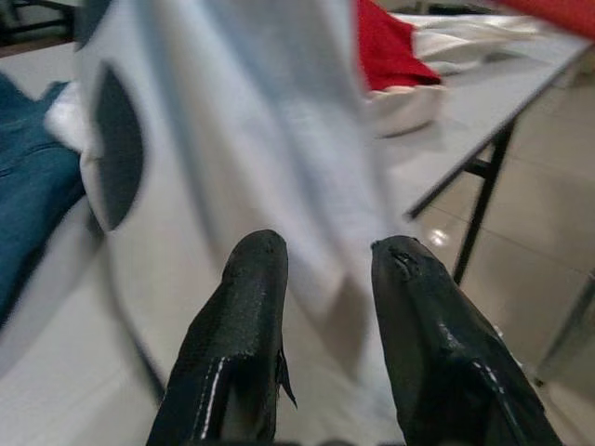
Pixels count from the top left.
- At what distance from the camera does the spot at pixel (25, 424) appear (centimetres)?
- Approximately 16.7 cm
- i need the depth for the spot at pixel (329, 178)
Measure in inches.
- Approximately 4.5 in
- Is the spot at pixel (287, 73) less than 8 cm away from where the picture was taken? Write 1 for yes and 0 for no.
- 0
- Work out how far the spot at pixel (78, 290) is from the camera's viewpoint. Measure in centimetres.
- Approximately 22.2 cm
